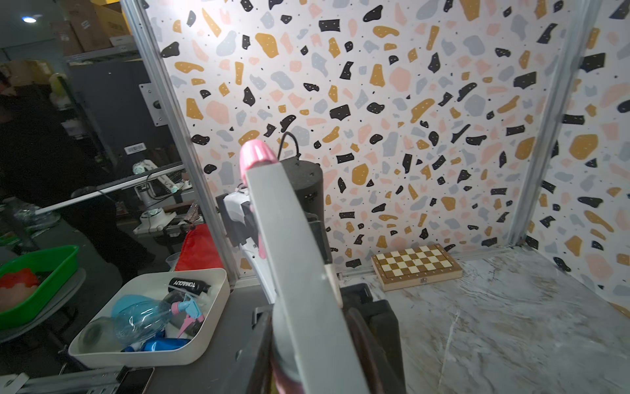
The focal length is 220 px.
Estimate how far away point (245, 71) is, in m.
0.568
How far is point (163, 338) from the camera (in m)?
0.584
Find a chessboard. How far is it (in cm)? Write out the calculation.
Position in the image: (418, 266)
Edges: (377, 273), (454, 259)
Size in the image = √((454 − 377)² + (273 − 259)²) = 78 px
Actual size ≈ 24.6 cm
Distance = focal length × actual size / size in the image = 220 × 24.6 / 78 = 69.4 cm
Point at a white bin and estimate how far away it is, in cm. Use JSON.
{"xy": [147, 285], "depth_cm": 74.5}
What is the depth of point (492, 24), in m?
0.544
